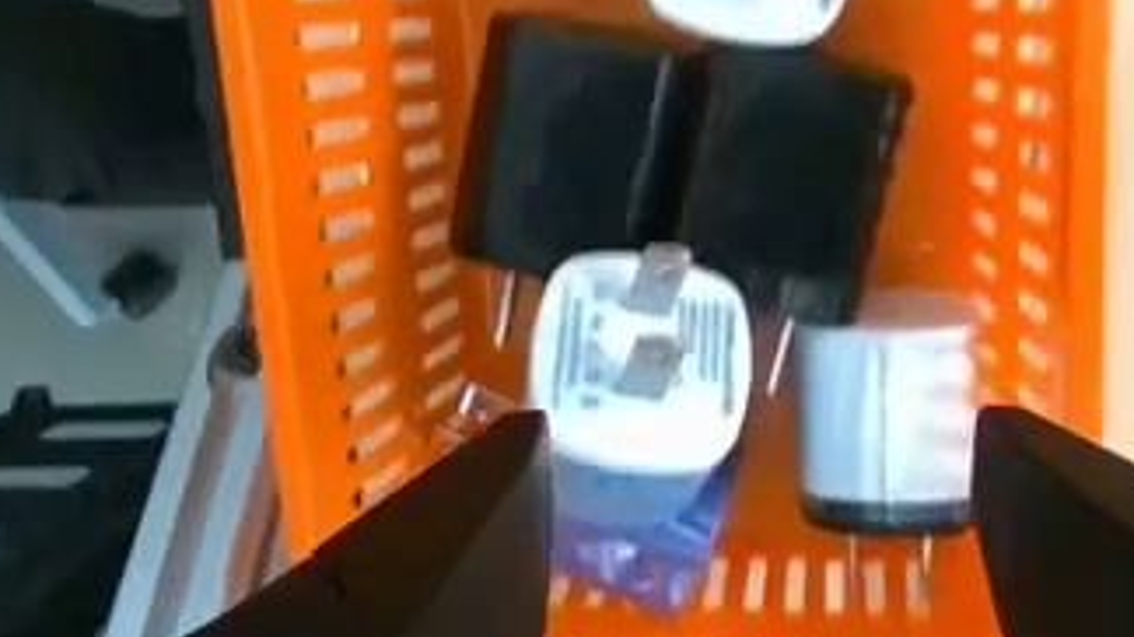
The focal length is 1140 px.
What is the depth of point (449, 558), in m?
0.074
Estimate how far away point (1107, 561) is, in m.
0.080
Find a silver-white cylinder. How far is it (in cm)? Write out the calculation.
Location: (887, 414)
Endpoints: (887, 295), (887, 533)
Size in the image = 533 − 295 = 238 px
Actual size ≈ 3.7 cm
Distance = focal length × actual size ÷ size in the image = 1140 × 3.7 ÷ 238 = 17.7 cm
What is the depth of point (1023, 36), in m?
0.157
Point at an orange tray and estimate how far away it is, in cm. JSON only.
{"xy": [1041, 43], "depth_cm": 15.0}
